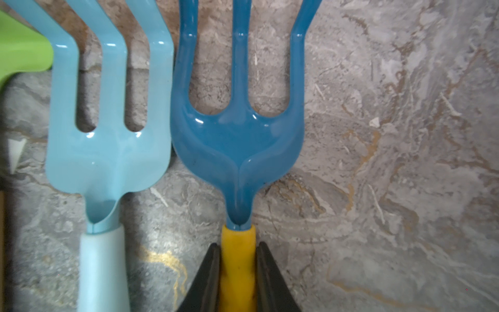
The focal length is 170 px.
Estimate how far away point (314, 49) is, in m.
0.103
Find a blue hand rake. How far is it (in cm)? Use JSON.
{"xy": [103, 164], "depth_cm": 9.6}
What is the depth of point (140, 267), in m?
0.101
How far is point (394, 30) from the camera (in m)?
0.104
